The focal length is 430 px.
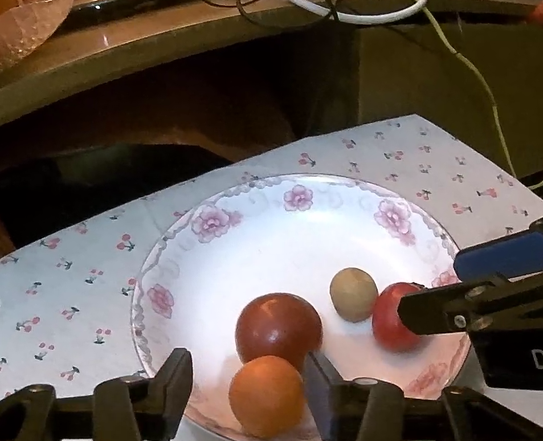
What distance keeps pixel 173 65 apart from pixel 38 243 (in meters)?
0.225

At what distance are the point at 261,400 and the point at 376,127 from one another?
0.301 metres

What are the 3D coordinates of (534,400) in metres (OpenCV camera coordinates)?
(0.143, 0.092, 0.181)

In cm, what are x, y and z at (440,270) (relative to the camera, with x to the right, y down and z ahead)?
(9.6, 2.7, 22.5)

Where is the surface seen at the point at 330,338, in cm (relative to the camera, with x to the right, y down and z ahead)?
(3.2, 6.3, 21.9)

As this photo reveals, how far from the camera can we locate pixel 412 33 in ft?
1.185

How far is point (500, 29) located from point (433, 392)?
425 mm

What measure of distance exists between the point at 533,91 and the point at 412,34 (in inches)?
9.56

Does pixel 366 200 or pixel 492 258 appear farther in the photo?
pixel 366 200

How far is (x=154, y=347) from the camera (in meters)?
0.196

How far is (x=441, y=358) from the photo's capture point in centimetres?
18.6

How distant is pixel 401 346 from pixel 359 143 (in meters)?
0.211

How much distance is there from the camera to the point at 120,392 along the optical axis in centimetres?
9.3

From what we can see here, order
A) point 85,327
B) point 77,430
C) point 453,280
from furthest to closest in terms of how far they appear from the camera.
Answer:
point 85,327 > point 453,280 > point 77,430

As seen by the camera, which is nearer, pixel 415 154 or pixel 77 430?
pixel 77 430

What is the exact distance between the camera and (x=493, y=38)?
15.79 inches

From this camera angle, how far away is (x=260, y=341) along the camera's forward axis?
184 millimetres

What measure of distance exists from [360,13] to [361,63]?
0.052m

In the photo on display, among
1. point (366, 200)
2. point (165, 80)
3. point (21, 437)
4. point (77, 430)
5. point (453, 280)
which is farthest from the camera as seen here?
point (165, 80)

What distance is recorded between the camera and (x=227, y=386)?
0.647 feet

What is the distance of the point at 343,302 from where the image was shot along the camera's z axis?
0.217 meters

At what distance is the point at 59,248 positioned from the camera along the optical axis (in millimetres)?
294

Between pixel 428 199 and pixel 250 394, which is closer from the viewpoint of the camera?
pixel 250 394
